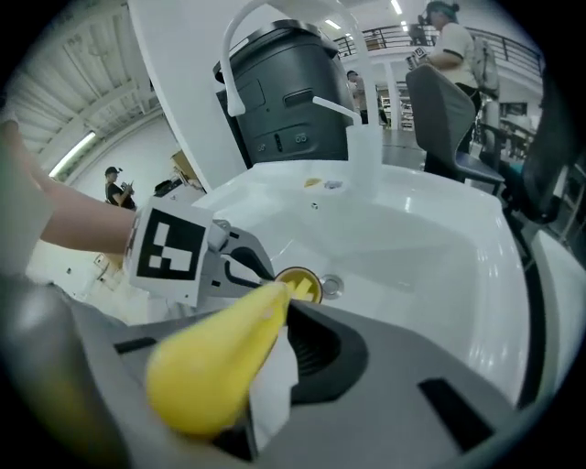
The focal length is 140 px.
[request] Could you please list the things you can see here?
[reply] I can see a white sink with a tap, a large dark bin, two grippers, a yellow object, a black-and-white marker, an office chair and a few people.
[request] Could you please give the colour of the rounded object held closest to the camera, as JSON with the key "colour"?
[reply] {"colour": "yellow"}
[request] distance camera the spot at column 222, row 117
No need to be exact.
[reply] The range from the camera to the spot at column 222, row 117 is 544 millimetres.
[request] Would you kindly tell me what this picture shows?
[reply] It shows a fisheye view of grippers working over a white basin, one of them holding a bulbous yellow object, with people in a large indoor space behind.
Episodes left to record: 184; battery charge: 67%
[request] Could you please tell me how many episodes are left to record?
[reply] There are 184 episodes left to record.
